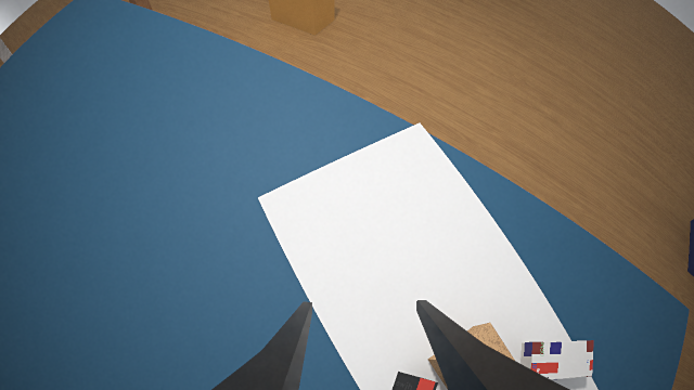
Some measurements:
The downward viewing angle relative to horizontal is 64°.
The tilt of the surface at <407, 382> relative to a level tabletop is 57°.
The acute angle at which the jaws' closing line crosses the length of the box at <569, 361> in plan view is 9°.
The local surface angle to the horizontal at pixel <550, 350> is 0°.
